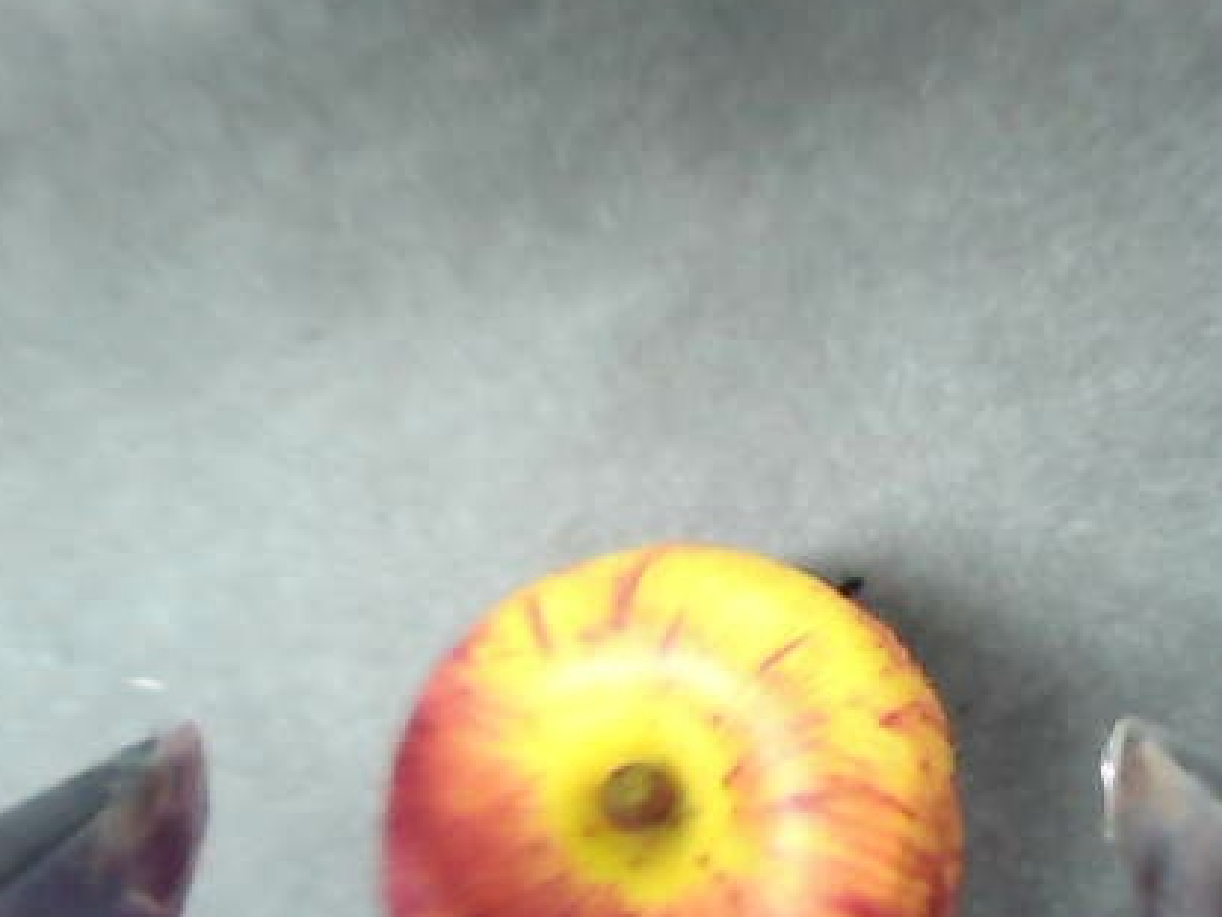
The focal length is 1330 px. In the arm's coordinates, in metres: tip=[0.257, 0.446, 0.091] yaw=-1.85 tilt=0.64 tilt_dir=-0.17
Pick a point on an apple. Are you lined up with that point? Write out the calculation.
Apple: at (679, 832)
Spot straight below the gripper: (669, 765)
Gap right in the picture ≈ 0.001 m
Gap up in the picture ≈ -0.007 m
Picture right, in the arm's axes = (cos(yaw), sin(yaw)) = (cos(-1.85), sin(-1.85)) = (-0.276, -0.961)
Picture up, in the arm's axes = (-sin(yaw), cos(yaw)) = (0.961, -0.276)
Move = gap right * picture right + gap up * picture up = 0.001 * (-0.276, -0.961) + (-0.007) * (0.961, -0.276) = (-0.007, 0.001) m
Goal = tip + move = (0.257, 0.446) + (-0.007, 0.001) = (0.250, 0.447) m
Length of the move = sqrt((-0.007)^2 + 0.001^2) = 0.007 m
Lined up (within 0.02 m)? 0.007 < 0.02, so yes
